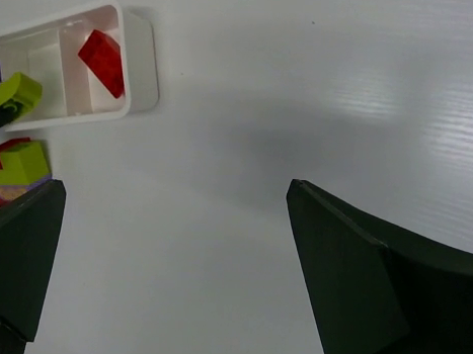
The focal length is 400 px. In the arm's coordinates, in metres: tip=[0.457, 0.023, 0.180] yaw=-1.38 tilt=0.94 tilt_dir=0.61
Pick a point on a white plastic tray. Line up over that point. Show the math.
White plastic tray: pixel (41, 50)
Going straight down, the gripper lands at: (294, 153)
Offset right in the picture ≈ -0.275 m
Offset up in the picture ≈ 0.107 m
Picture right, in the arm's axes = (cos(yaw), sin(yaw)) = (cos(-1.38), sin(-1.38)) = (0.190, -0.982)
Picture up, in the arm's axes = (-sin(yaw), cos(yaw)) = (0.982, 0.190)
Move = offset right · picture right + offset up · picture up = -0.275 · (0.190, -0.982) + 0.107 · (0.982, 0.190) = (0.053, 0.290) m
Target = tip + move = (0.457, 0.023) + (0.053, 0.290) = (0.510, 0.313) m
Length of the move = √(0.053² + 0.290²) = 0.295 m
Lined up to begin with (within 0.02 m)? 0.295 ≥ 0.02, so no
